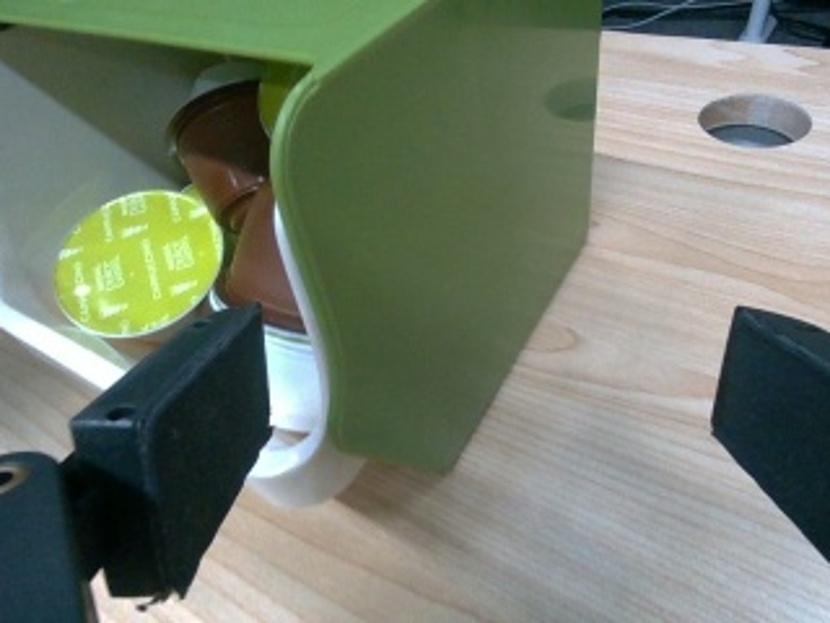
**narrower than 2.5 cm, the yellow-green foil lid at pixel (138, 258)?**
No

